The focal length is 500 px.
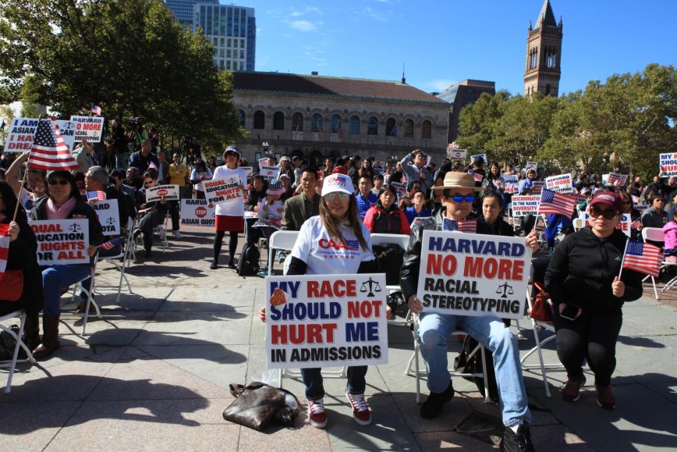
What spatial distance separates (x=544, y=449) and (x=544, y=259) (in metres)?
1.91

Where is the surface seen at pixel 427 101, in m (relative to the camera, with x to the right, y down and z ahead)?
(13.67, -19.27, 76.39)

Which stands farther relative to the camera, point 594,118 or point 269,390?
point 594,118

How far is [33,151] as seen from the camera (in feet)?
15.6

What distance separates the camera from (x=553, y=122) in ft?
187

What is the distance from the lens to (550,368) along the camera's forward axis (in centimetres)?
455

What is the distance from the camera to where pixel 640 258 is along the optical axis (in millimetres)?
3654

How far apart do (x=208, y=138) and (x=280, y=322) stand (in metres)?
33.5

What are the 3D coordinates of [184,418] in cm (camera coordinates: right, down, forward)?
(-109, 136, 350)

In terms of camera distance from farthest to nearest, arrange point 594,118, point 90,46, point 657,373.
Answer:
point 594,118 > point 90,46 > point 657,373

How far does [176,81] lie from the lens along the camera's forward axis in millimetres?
28513

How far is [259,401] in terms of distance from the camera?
11.6 feet

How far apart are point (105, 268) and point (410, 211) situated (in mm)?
5197

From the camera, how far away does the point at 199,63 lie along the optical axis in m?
31.7

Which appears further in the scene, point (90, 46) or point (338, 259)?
point (90, 46)

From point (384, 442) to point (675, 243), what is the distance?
24.5 ft

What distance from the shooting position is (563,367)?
180 inches

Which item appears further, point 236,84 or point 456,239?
point 236,84

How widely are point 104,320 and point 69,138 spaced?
198 inches

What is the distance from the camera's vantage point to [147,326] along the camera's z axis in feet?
17.8

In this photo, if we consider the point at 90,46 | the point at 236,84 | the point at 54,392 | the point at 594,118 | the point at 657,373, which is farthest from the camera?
the point at 236,84

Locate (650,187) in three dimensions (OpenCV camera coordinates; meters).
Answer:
(11.16, -1.37, 17.63)

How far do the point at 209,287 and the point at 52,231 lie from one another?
8.87ft
